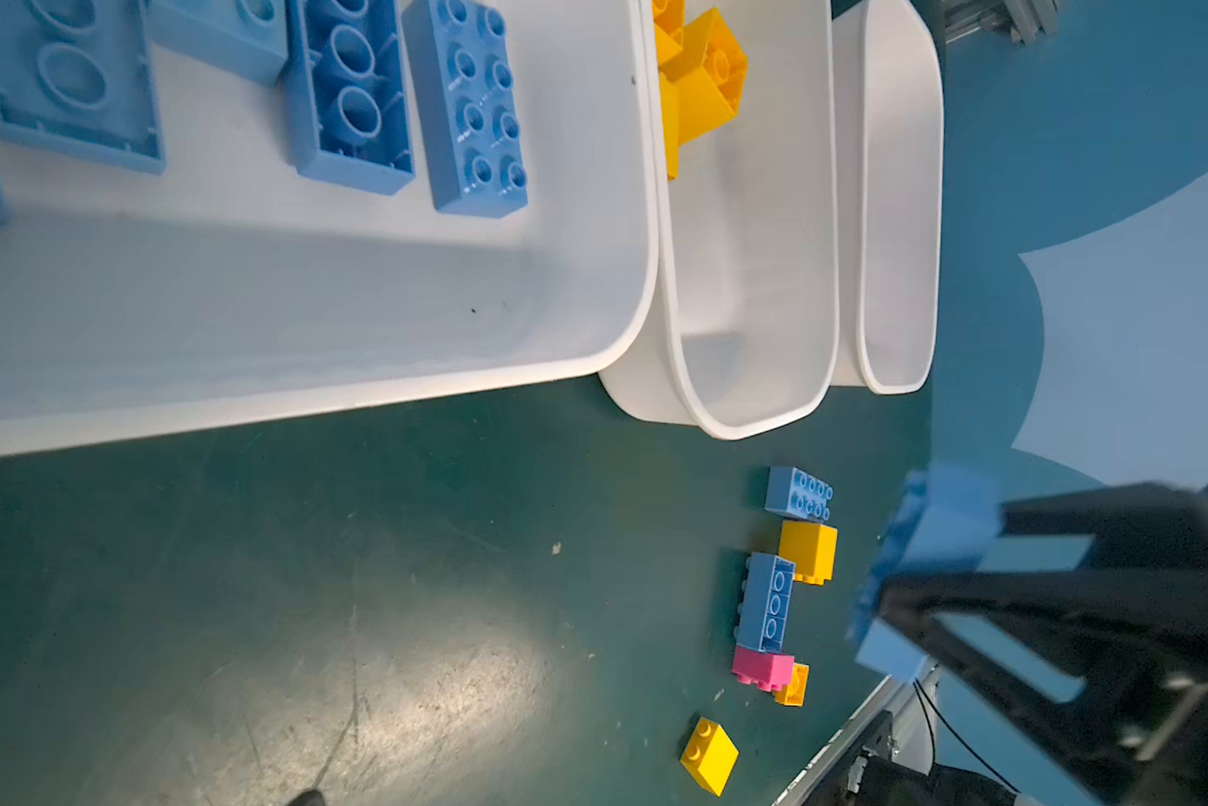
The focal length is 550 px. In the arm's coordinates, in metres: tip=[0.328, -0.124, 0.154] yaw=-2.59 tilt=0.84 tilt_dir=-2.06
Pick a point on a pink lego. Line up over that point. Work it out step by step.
Pink lego: at (760, 668)
Going straight down, the gripper lands at: (318, 614)
Offset right in the image: about 0.280 m
Offset up in the image: about -0.092 m
Image right, in the arm's axes = (cos(yaw), sin(yaw)) = (cos(-2.59), sin(-2.59)) = (-0.852, -0.524)
Image up, in the arm's axes = (-sin(yaw), cos(yaw)) = (0.524, -0.852)
Move = offset right * image right + offset up * image up = 0.280 * (-0.852, -0.524) + (-0.092) * (0.524, -0.852) = (-0.287, -0.068) m
Target = tip + move = (0.328, -0.124) + (-0.287, -0.068) = (0.041, -0.192) m
Length of the move = sqrt((-0.287)^2 + (-0.068)^2) = 0.295 m
Already lined up (within 0.02 m)? 0.295 >= 0.02, so no
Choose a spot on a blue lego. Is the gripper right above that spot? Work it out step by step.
Blue lego: at (456, 33)
Going straight down, the gripper lands at: (318, 614)
Offset right in the image: about 0.045 m
Offset up in the image: about 0.193 m
Image right, in the arm's axes = (cos(yaw), sin(yaw)) = (cos(-2.59), sin(-2.59)) = (-0.852, -0.524)
Image up, in the arm's axes = (-sin(yaw), cos(yaw)) = (0.524, -0.852)
Move = offset right * image right + offset up * image up = 0.045 * (-0.852, -0.524) + 0.193 * (0.524, -0.852) = (0.063, -0.188) m
Target = tip + move = (0.328, -0.124) + (0.063, -0.188) = (0.391, -0.312) m
Length of the move = sqrt(0.063^2 + (-0.188)^2) = 0.198 m
Lined up (within 0.02 m)? 0.198 >= 0.02, so no
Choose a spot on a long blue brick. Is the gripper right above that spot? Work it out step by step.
Long blue brick: at (59, 13)
Going straight down, the gripper lands at: (318, 614)
Offset right in the image: about -0.056 m
Offset up in the image: about 0.154 m
Image right, in the arm's axes = (cos(yaw), sin(yaw)) = (cos(-2.59), sin(-2.59)) = (-0.852, -0.524)
Image up, in the arm's axes = (-sin(yaw), cos(yaw)) = (0.524, -0.852)
Move = offset right * image right + offset up * image up = -0.056 * (-0.852, -0.524) + 0.154 * (0.524, -0.852) = (0.128, -0.102) m
Target = tip + move = (0.328, -0.124) + (0.128, -0.102) = (0.456, -0.226) m
Length of the move = sqrt(0.128^2 + (-0.102)^2) = 0.164 m
Lined up (within 0.02 m)? 0.164 >= 0.02, so no
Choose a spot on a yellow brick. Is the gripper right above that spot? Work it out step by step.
Yellow brick: at (809, 539)
Going straight down, the gripper lands at: (318, 614)
Offset right in the image: about 0.342 m
Offset up in the image: about -0.014 m, after correcting for the viewing angle (in raw pixels, the point is above the landing spot)
Image right, in the arm's axes = (cos(yaw), sin(yaw)) = (cos(-2.59), sin(-2.59)) = (-0.852, -0.524)
Image up, in the arm's axes = (-sin(yaw), cos(yaw)) = (0.524, -0.852)
Move = offset right * image right + offset up * image up = 0.342 * (-0.852, -0.524) + (-0.014) * (0.524, -0.852) = (-0.299, -0.167) m
Target = tip + move = (0.328, -0.124) + (-0.299, -0.167) = (0.029, -0.291) m
Length of the move = sqrt((-0.299)^2 + (-0.167)^2) = 0.342 m
Lined up (within 0.02 m)? 0.342 >= 0.02, so no
